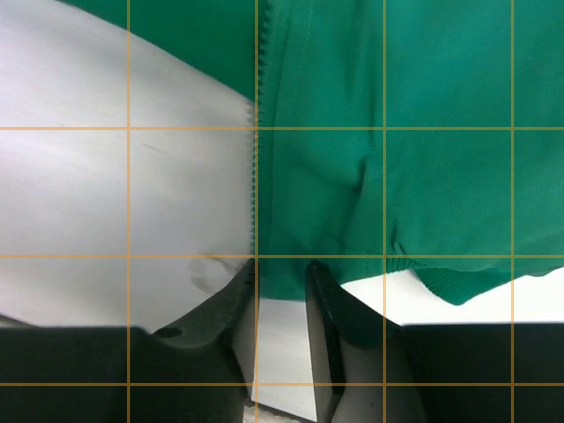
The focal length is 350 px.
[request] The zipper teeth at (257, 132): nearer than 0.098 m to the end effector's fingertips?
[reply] Yes.
